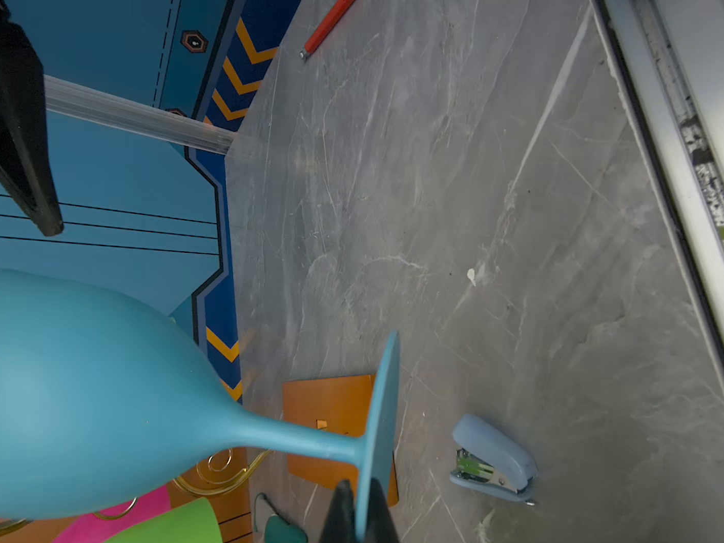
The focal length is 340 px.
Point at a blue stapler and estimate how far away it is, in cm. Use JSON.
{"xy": [495, 466], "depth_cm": 23.7}
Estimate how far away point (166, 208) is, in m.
0.759
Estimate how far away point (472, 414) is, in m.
0.279
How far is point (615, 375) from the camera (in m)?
0.204
